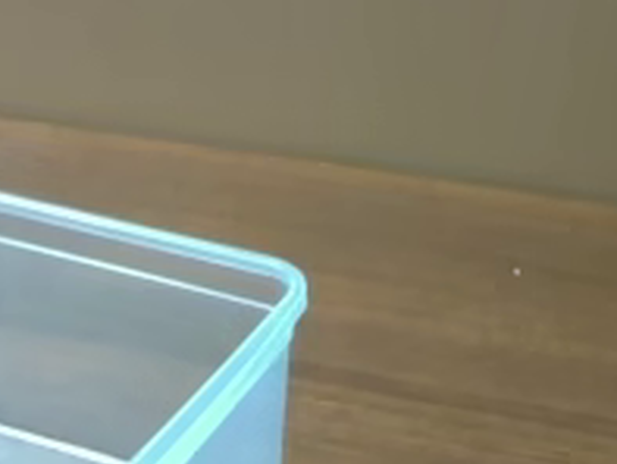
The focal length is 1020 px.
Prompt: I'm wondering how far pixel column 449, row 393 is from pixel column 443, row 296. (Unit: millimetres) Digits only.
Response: 83

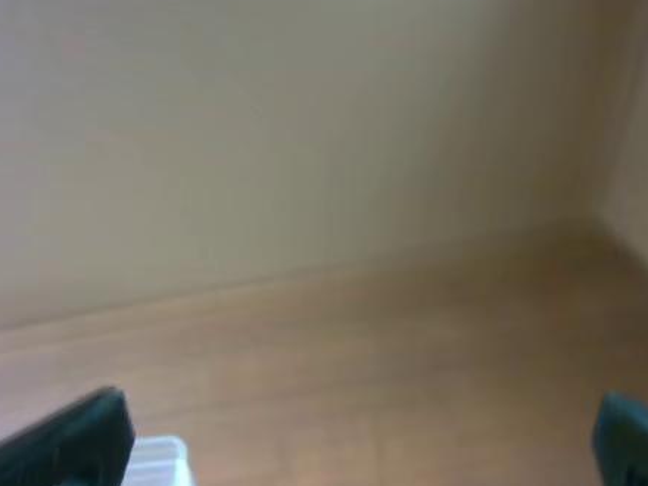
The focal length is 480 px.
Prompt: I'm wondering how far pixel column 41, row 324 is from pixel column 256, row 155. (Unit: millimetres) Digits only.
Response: 443

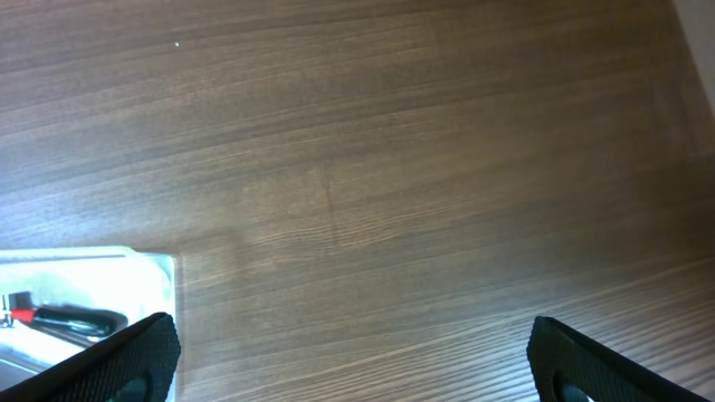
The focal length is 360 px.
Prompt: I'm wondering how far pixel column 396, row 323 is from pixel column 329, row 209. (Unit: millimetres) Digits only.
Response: 147

